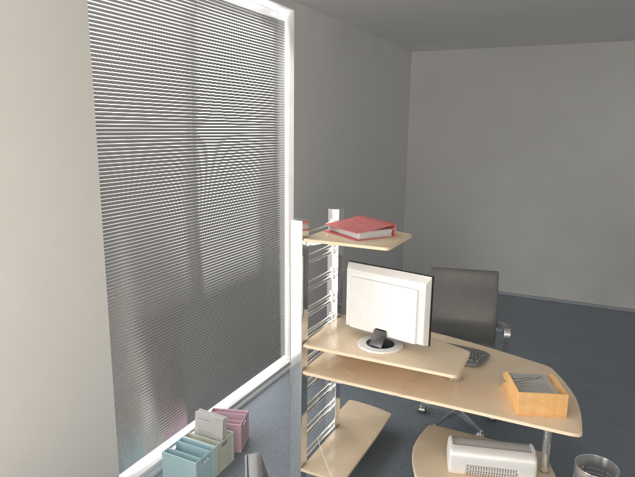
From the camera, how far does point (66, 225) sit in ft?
8.45

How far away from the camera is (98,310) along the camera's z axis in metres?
2.80

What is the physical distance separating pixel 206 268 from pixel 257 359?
3.53 ft

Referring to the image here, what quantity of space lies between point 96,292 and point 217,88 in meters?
1.57

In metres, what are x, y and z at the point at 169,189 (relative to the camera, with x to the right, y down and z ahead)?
(-0.88, -0.29, 3.29)

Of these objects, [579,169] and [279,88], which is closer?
[279,88]

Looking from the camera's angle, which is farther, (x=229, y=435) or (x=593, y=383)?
(x=593, y=383)

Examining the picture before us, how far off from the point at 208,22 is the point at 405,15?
6.58ft

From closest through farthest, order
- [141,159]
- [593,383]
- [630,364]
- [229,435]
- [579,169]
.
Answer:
[141,159], [229,435], [593,383], [630,364], [579,169]

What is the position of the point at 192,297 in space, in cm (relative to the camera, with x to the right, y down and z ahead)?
(-82, 39, 359)

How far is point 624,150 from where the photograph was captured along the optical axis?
612cm

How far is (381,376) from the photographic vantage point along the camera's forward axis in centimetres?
297

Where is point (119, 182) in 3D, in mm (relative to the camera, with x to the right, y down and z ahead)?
(-1055, -296, 2929)

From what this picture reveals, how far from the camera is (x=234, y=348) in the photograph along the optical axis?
4088 millimetres

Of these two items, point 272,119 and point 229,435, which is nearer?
point 229,435

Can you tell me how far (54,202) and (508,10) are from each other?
12.5 feet

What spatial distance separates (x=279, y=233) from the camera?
14.9 ft

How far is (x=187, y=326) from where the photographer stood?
356 centimetres

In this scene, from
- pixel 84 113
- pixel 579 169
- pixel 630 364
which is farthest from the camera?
pixel 579 169

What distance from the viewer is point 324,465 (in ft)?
10.4

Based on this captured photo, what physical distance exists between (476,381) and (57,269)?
7.12 feet

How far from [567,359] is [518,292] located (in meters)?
1.95

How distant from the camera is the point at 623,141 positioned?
6.11m
